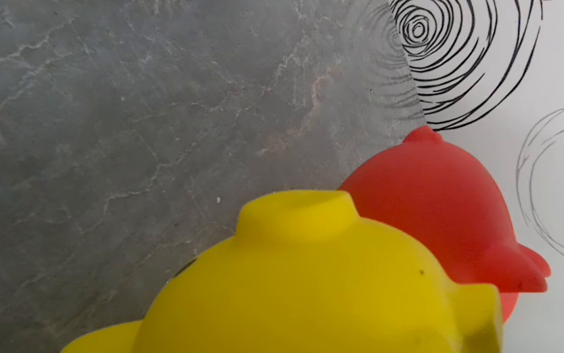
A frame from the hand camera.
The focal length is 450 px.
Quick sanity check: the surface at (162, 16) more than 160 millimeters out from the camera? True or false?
True
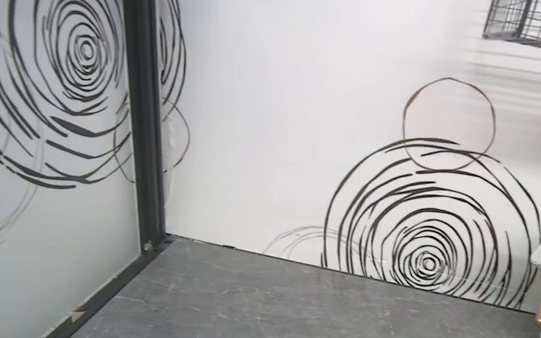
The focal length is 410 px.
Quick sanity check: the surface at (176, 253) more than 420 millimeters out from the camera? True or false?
True
